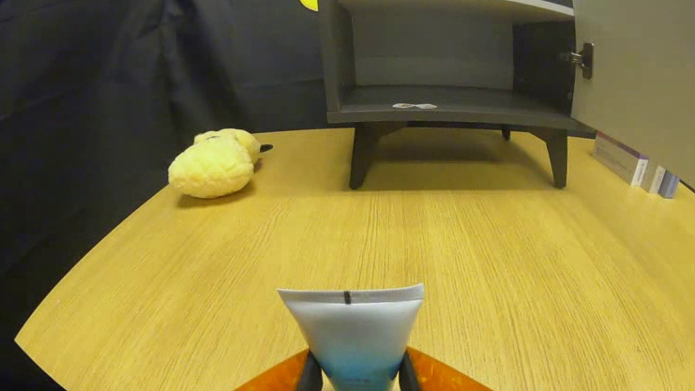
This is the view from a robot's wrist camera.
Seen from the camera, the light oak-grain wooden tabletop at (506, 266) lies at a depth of 242 mm.
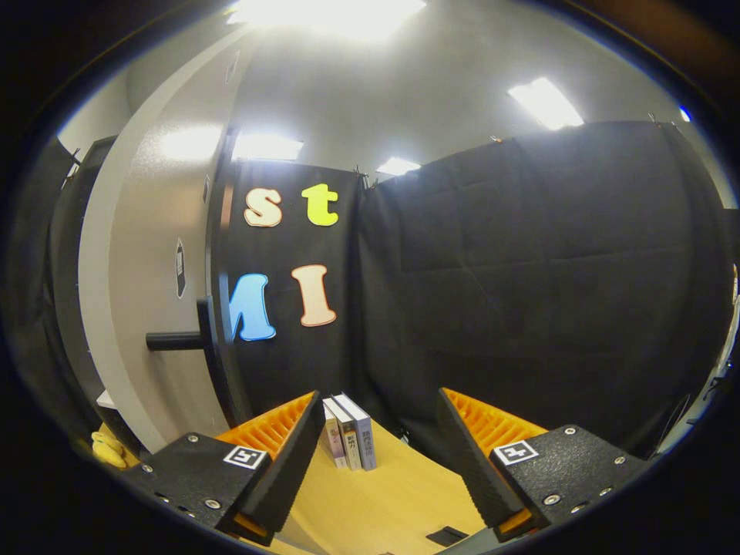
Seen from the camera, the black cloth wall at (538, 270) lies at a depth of 667 mm.
